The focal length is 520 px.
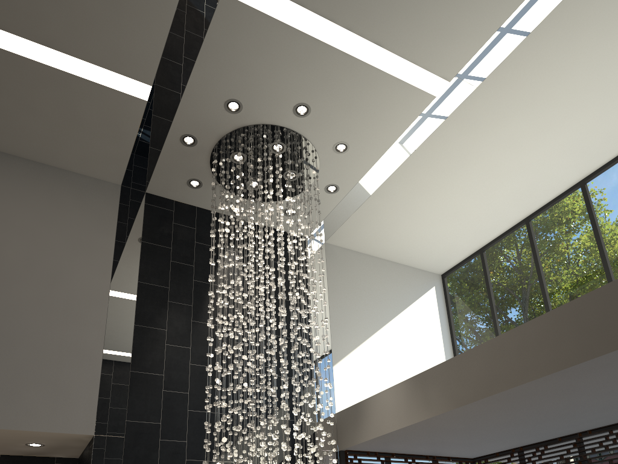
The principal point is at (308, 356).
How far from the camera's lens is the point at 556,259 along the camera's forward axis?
272 inches

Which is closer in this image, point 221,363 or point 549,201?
point 221,363

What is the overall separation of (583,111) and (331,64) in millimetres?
2864

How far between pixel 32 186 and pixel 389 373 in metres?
5.08

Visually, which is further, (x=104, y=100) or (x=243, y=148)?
(x=243, y=148)

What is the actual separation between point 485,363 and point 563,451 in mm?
2587

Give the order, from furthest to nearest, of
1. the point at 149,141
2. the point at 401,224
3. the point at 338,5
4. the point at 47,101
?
1. the point at 401,224
2. the point at 149,141
3. the point at 47,101
4. the point at 338,5

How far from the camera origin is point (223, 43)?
4.75 meters

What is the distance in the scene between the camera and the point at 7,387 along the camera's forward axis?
16.6ft

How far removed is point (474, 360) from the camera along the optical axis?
482 centimetres

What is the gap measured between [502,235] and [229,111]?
175 inches

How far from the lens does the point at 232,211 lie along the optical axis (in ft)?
23.1

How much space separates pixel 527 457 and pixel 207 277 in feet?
15.6

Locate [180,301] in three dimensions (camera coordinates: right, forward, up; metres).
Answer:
(-1.55, 6.30, 0.68)

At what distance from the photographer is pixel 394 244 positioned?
26.1ft

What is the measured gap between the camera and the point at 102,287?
5.88m

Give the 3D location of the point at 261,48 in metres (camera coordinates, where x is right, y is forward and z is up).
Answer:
(-0.44, 4.81, 2.85)

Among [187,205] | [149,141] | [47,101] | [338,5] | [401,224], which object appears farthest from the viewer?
[401,224]

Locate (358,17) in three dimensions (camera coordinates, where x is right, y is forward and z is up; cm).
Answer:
(44, 457, 298)

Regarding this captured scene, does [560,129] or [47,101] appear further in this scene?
[560,129]

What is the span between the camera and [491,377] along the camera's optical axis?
4619 millimetres

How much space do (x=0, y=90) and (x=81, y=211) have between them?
138 cm

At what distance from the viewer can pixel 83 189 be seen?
6180 millimetres
